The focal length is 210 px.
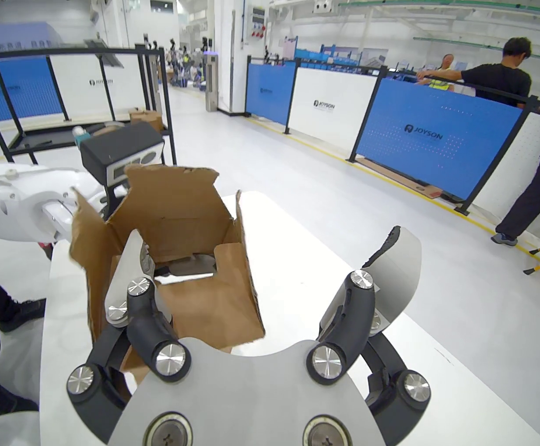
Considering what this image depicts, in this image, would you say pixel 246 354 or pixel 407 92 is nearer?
pixel 246 354

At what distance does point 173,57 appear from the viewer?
171.64 inches

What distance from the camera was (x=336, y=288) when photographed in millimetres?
457

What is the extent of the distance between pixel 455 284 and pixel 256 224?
62.38 inches

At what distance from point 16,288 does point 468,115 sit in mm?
3619

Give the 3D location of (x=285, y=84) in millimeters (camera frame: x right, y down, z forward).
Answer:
(212, -2183, 3307)

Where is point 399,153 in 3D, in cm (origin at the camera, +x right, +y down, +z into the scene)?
(151.9, -81.4, 255.6)

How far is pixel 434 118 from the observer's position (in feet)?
7.164

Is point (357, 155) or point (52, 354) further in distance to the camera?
point (357, 155)

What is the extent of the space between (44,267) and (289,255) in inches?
55.59

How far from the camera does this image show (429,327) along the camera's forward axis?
1155 mm

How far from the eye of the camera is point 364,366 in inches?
13.54

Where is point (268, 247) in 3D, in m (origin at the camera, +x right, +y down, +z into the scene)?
(-0.014, 0.066, 0.526)

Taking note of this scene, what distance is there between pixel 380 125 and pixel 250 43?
8.601 feet

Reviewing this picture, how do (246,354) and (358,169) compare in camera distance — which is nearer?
(246,354)

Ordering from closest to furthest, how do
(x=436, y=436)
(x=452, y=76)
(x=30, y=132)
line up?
1. (x=436, y=436)
2. (x=30, y=132)
3. (x=452, y=76)

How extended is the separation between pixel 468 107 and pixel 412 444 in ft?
9.018

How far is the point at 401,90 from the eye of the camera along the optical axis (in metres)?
2.305

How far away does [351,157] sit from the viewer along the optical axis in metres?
3.008

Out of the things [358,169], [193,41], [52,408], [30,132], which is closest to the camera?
[52,408]

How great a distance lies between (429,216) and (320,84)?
88.38 inches

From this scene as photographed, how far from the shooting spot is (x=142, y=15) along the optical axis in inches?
147.17

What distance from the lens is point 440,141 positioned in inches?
87.15
